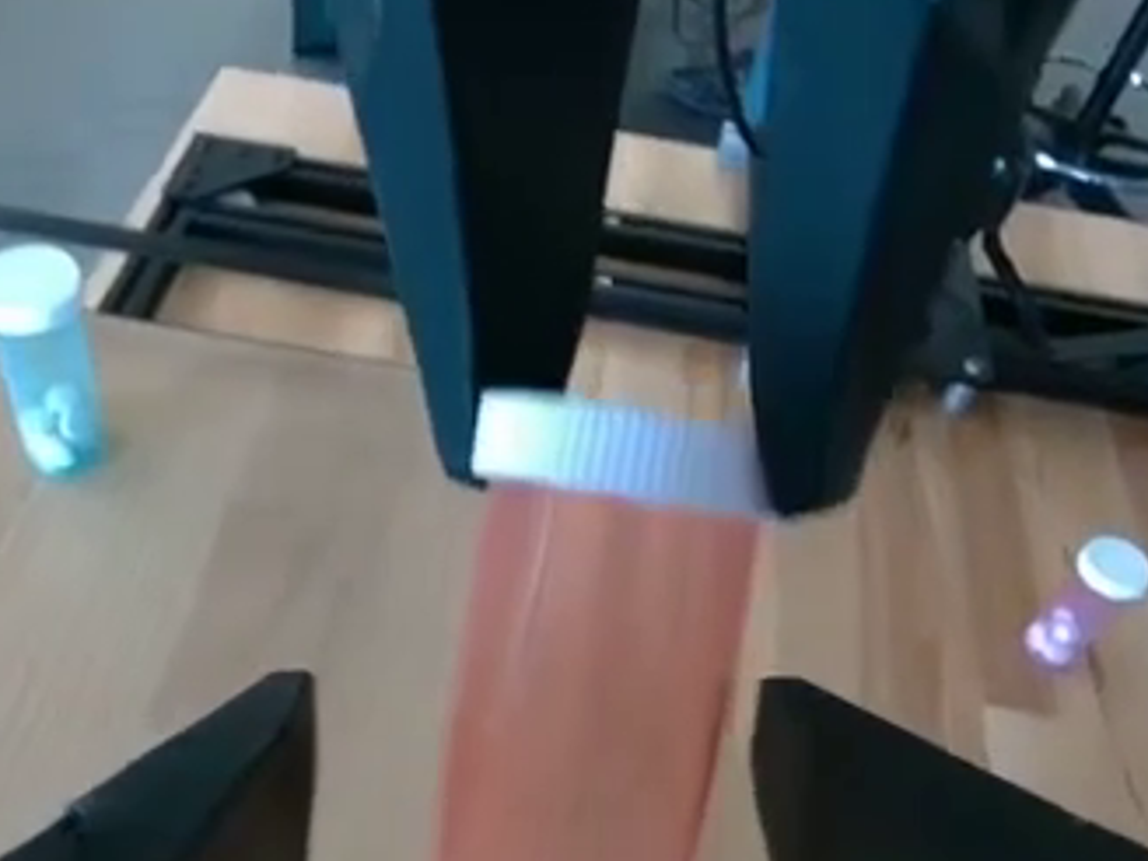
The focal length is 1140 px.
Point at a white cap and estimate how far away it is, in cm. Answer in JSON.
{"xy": [29, 274], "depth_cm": 28.4}
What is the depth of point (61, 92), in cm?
223.4
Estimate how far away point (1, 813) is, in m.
0.259
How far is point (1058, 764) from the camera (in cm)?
45.7
